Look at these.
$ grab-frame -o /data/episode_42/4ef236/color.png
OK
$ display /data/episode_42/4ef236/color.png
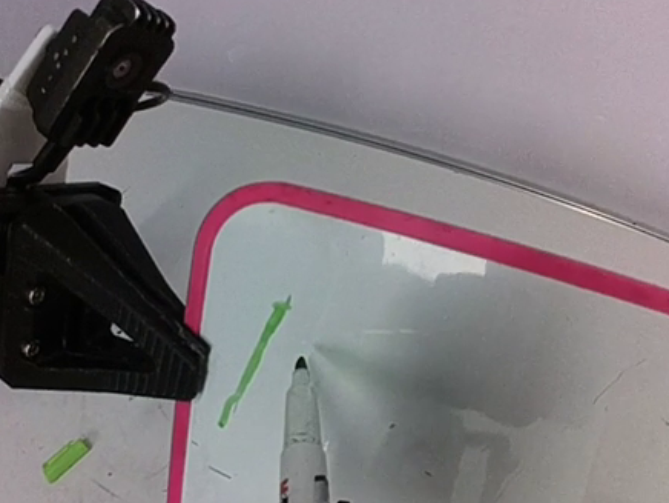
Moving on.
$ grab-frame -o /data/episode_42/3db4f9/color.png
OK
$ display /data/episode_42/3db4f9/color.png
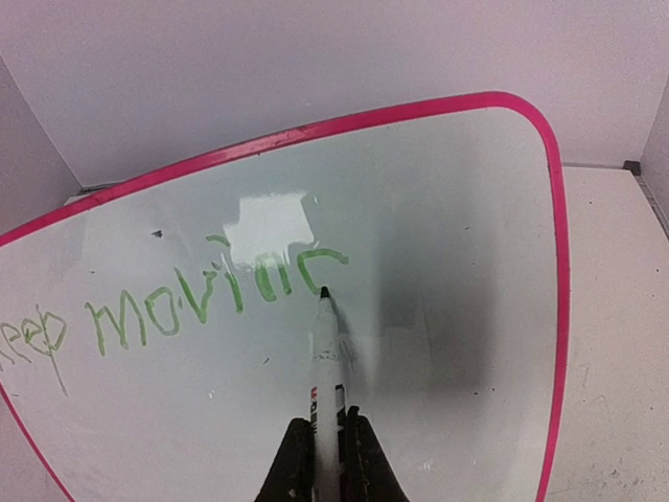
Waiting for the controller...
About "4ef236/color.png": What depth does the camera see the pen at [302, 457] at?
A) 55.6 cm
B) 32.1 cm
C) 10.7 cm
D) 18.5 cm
C) 10.7 cm
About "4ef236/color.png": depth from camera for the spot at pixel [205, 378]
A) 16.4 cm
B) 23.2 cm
A) 16.4 cm
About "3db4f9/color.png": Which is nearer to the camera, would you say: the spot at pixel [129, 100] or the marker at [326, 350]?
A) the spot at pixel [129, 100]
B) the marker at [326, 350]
B) the marker at [326, 350]
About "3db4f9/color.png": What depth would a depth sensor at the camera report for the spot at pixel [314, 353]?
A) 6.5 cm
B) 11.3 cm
B) 11.3 cm
